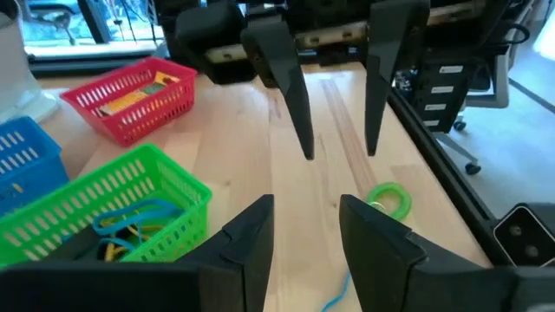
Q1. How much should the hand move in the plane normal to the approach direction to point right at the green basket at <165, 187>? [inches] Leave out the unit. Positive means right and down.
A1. (-5.4, 3.1)

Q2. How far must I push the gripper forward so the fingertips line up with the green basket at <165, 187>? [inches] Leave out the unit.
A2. 7.1

